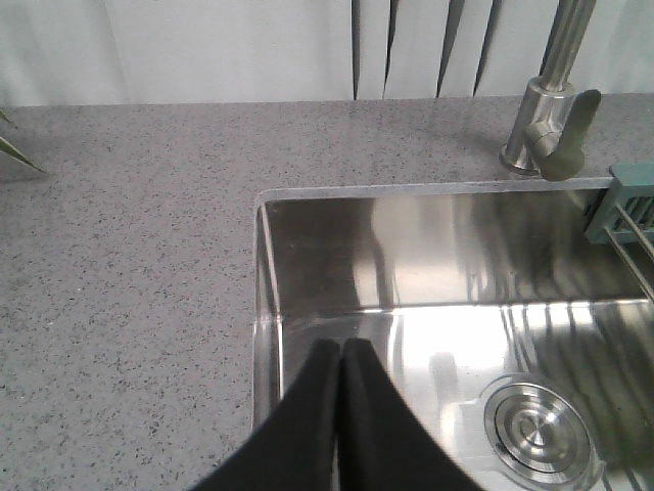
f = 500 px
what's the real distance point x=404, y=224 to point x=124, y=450 ~34.7 centimetres
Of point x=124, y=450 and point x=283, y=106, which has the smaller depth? point x=124, y=450
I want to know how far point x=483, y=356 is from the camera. ~60.6 centimetres
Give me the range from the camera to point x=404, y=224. ~55.1 centimetres
